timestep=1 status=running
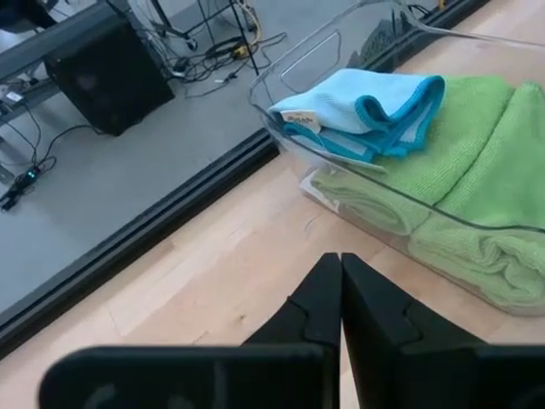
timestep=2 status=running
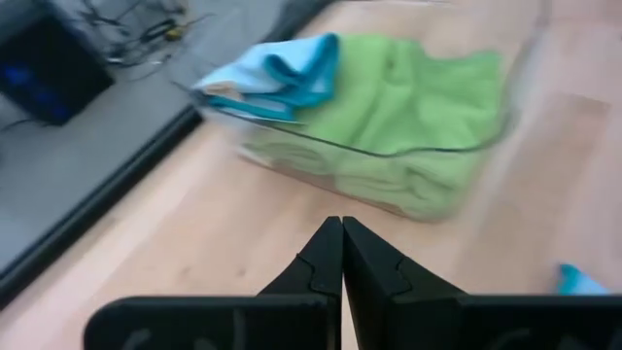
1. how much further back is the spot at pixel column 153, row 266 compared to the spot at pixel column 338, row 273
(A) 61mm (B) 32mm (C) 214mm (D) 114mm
(C)
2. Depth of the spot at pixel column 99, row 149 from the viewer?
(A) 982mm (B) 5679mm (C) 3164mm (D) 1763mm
(D)
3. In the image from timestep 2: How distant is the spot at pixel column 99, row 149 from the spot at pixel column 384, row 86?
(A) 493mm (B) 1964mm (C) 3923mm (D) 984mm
(B)
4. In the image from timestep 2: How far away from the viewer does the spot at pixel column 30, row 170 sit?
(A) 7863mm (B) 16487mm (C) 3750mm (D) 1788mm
(D)
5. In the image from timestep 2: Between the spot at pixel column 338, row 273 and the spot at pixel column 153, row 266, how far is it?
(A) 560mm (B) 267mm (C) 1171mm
(B)
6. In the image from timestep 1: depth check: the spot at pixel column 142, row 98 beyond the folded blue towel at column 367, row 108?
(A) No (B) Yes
(B)
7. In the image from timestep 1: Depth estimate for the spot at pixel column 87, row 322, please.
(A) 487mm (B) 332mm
(B)
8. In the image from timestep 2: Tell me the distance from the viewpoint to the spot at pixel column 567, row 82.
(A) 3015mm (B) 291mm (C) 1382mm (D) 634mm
(B)
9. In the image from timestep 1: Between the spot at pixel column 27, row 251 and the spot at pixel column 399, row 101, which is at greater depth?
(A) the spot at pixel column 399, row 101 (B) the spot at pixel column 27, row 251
(B)
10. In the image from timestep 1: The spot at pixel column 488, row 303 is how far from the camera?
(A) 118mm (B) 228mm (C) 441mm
(B)
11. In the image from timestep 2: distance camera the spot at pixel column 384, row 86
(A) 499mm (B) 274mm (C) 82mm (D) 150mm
(B)
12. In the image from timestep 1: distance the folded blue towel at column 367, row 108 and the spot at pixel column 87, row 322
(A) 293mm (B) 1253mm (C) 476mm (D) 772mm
(A)
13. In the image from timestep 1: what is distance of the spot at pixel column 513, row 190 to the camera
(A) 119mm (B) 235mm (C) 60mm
(B)
